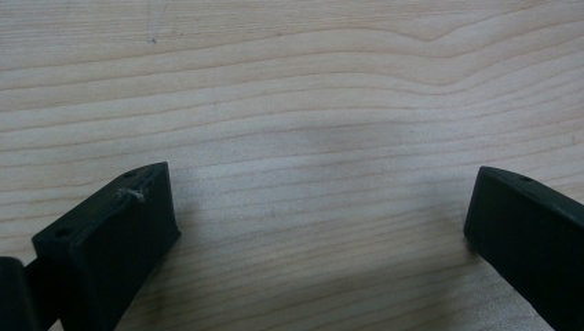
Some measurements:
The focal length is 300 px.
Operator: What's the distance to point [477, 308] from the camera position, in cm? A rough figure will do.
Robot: 9
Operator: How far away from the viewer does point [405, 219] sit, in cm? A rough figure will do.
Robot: 10
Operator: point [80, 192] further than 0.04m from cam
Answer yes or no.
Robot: yes
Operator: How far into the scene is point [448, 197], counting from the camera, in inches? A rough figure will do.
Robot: 4
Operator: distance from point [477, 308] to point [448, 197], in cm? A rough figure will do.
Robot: 3
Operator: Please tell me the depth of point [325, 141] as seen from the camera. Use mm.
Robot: 110
